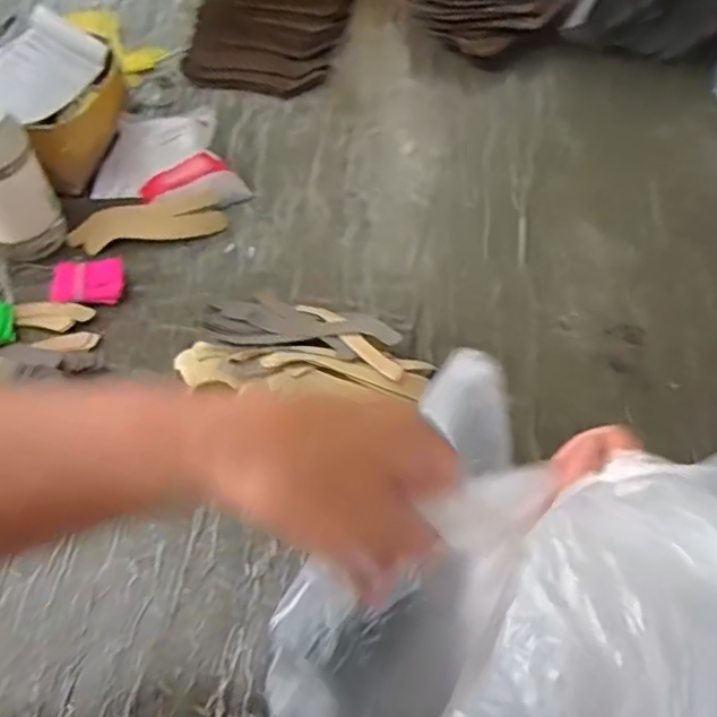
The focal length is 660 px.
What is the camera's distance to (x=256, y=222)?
2.397ft

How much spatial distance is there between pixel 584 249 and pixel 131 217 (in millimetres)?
490

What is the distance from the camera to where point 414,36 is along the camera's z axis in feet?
3.048

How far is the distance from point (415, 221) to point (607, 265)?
0.205 metres

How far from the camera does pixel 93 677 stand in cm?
46.8

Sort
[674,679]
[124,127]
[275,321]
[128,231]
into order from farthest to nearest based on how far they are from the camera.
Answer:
[124,127]
[128,231]
[275,321]
[674,679]

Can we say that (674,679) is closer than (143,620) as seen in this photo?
Yes

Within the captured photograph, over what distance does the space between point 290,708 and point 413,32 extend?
2.897 feet

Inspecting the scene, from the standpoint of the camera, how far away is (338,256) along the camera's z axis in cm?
70.3

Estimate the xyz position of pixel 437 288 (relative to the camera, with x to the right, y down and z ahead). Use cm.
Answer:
(7.9, -7.1, 67.7)

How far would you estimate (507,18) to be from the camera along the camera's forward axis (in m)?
0.868

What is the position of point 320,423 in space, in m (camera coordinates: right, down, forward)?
(-0.014, 0.024, 0.241)

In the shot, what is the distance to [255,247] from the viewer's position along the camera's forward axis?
0.715 m

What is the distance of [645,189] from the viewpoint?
0.736 metres

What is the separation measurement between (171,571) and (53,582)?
0.093 meters

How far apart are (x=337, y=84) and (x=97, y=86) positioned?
0.302 m

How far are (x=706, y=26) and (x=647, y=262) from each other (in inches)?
14.40

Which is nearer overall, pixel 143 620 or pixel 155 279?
pixel 143 620

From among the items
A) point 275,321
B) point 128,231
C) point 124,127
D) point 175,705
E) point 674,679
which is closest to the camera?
point 674,679

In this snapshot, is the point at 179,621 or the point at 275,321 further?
the point at 275,321

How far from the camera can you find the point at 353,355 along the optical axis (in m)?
0.591

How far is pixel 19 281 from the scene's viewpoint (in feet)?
2.278

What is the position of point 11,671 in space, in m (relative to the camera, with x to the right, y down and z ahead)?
(-0.255, 0.230, 0.471)
